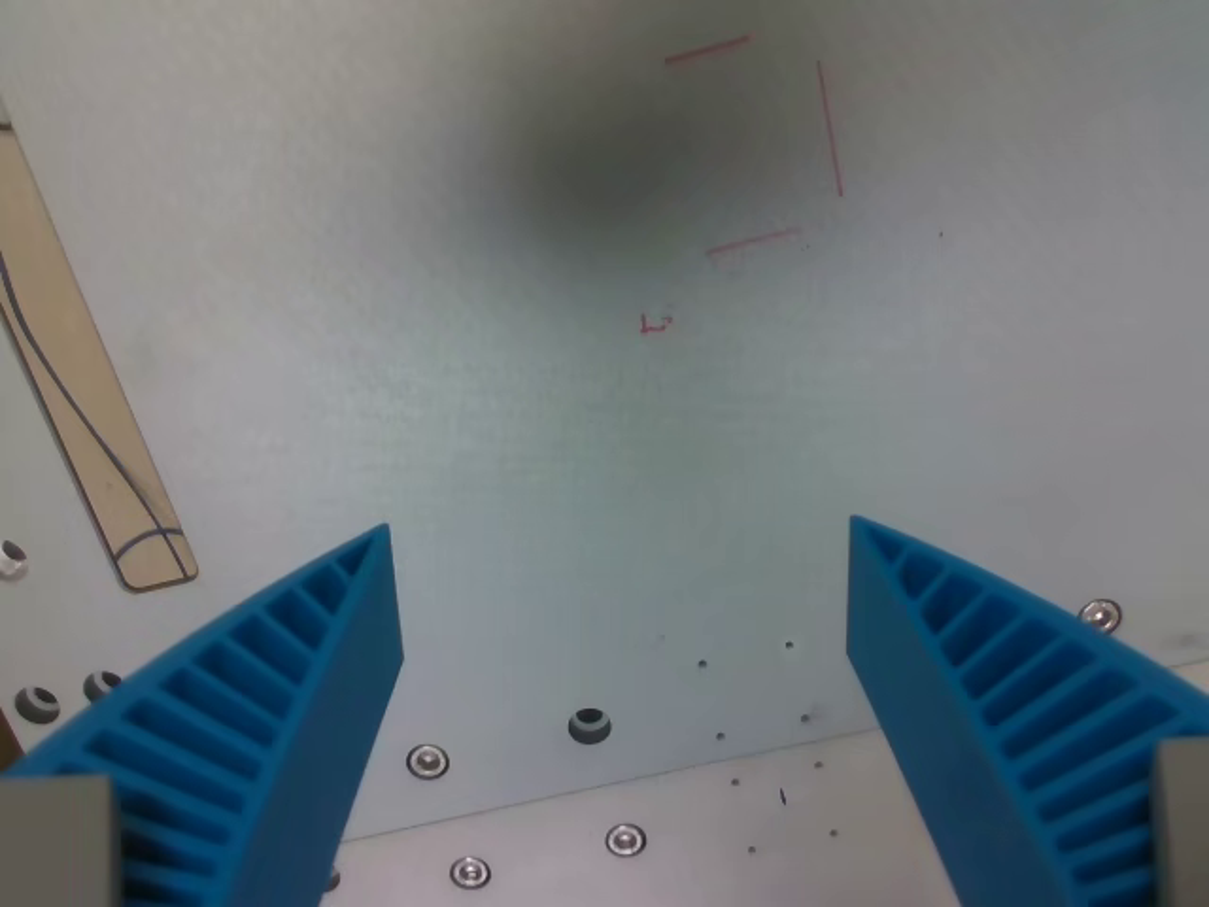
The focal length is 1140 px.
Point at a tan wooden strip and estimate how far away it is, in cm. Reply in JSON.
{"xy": [76, 380], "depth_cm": 39.1}
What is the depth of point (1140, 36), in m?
0.360
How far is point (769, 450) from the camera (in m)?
0.404
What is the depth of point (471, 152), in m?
0.366
